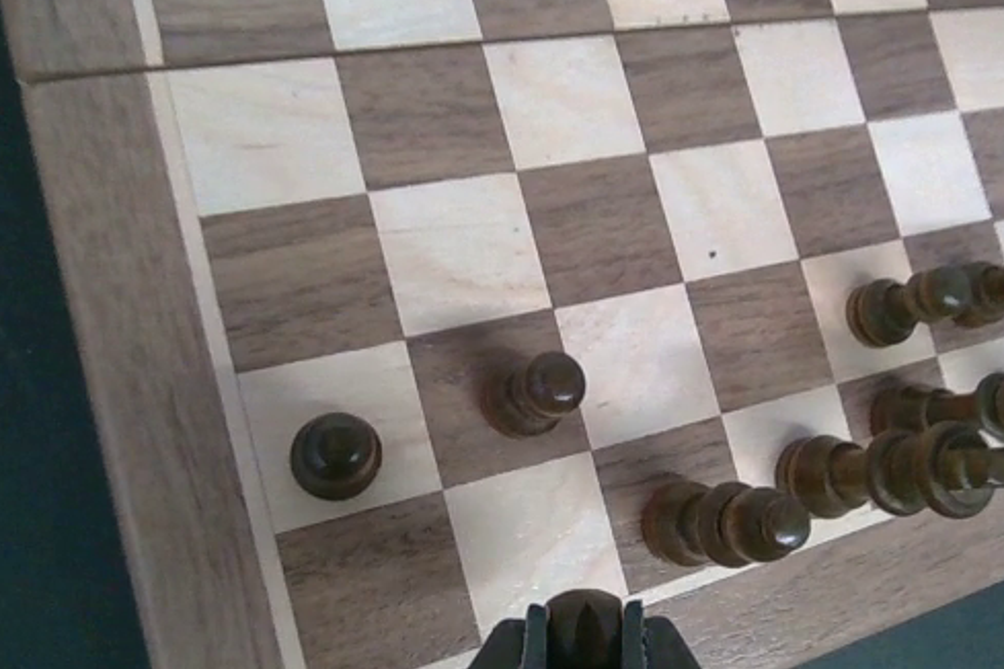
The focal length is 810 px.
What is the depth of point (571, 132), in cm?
17.1
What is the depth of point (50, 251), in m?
0.16
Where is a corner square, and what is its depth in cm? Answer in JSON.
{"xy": [265, 130], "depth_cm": 15.1}
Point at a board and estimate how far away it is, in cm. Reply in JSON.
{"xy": [448, 132], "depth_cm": 16.3}
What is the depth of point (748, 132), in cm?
18.6
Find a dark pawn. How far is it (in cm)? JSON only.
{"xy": [335, 448], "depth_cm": 12.2}
